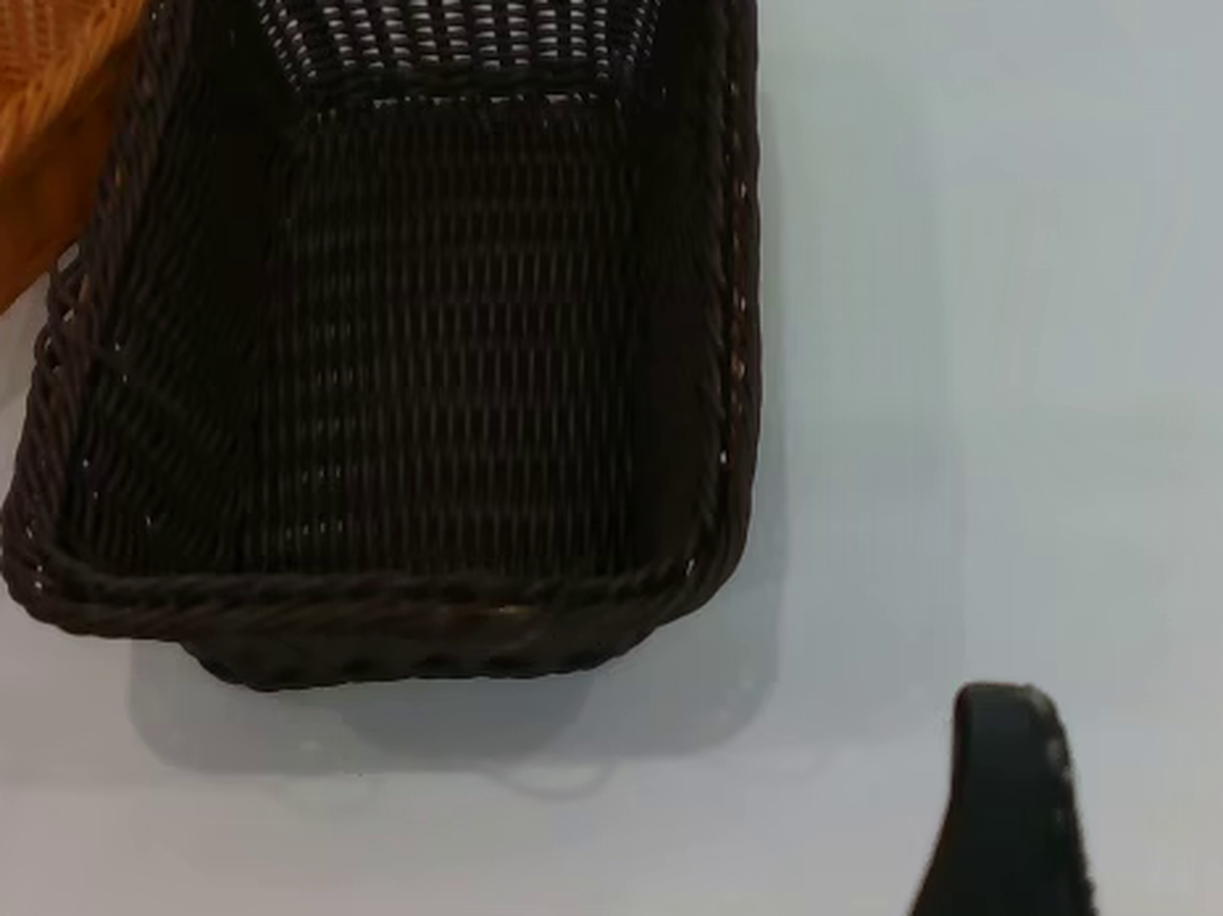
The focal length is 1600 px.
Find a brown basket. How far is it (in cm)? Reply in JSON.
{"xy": [393, 404], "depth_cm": 54.5}
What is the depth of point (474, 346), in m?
0.559
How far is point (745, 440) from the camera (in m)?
0.437
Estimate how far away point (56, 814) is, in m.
0.472
